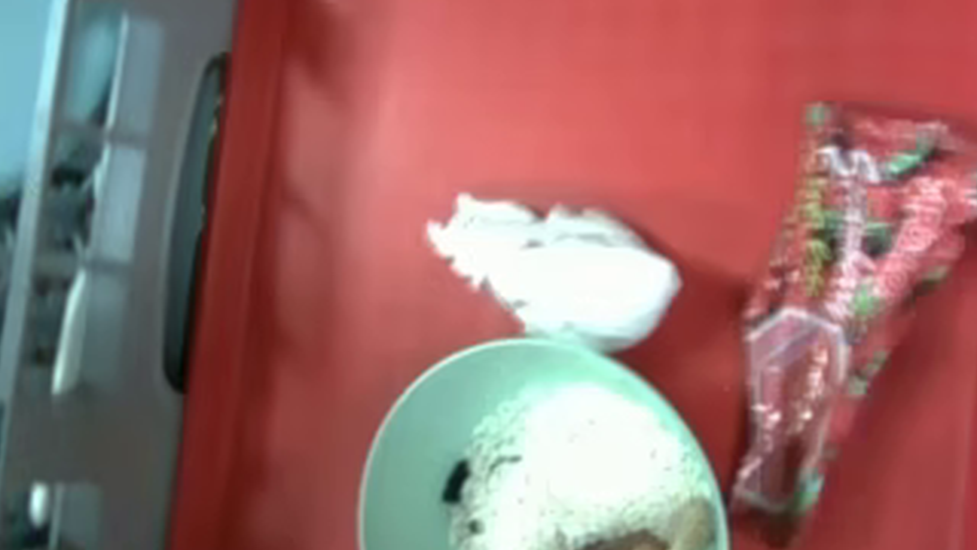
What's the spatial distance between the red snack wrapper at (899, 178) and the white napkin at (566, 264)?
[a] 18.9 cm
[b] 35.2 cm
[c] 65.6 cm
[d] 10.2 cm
[d]
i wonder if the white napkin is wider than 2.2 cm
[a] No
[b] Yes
[b]
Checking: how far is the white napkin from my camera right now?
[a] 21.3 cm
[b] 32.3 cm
[b]
